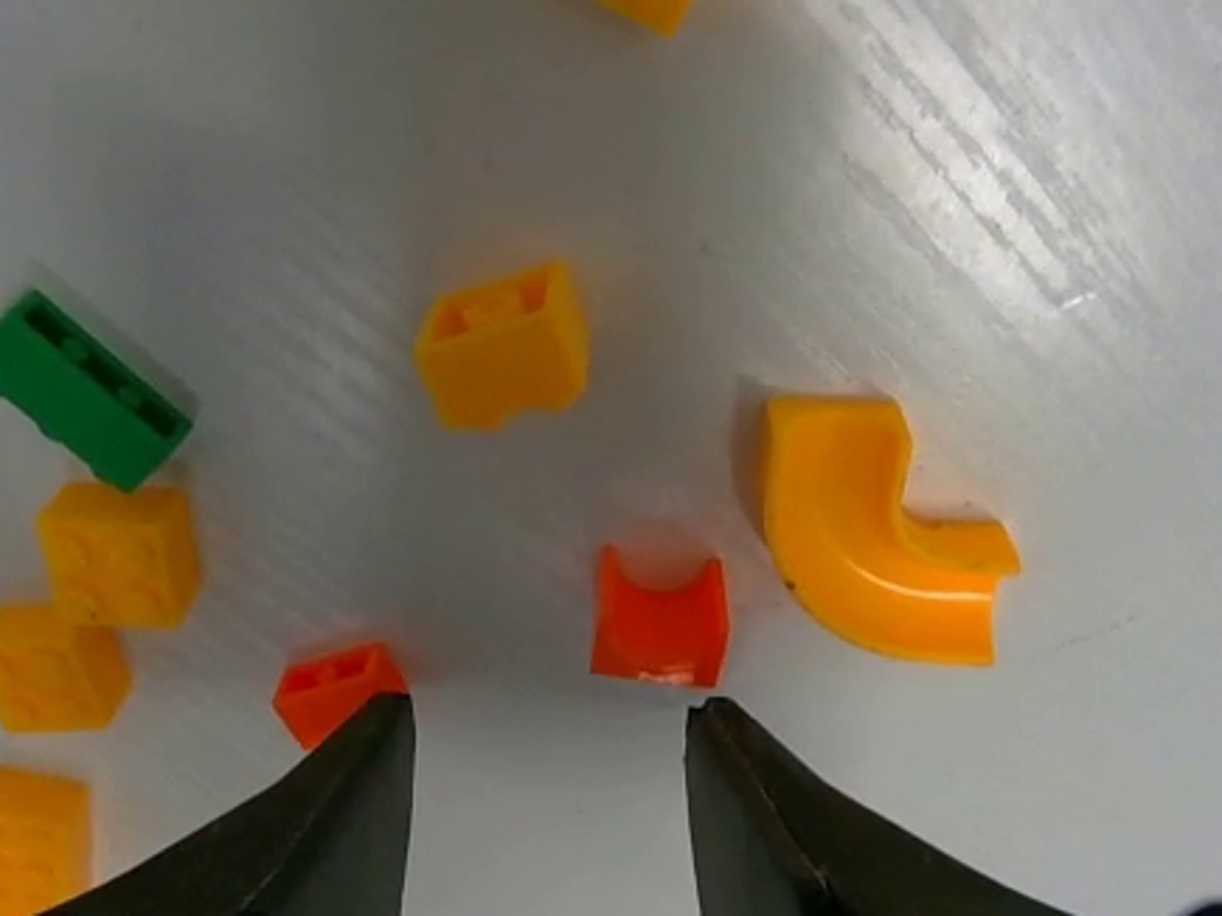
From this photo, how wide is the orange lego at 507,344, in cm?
The orange lego at 507,344: about 1.8 centimeters.
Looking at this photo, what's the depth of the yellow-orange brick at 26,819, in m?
I'd say 0.170 meters.
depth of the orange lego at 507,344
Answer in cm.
That's 11.4 centimeters.
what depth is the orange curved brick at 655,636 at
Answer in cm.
Around 13.6 centimeters.
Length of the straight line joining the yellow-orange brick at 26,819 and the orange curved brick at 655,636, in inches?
Roughly 4.1 inches.
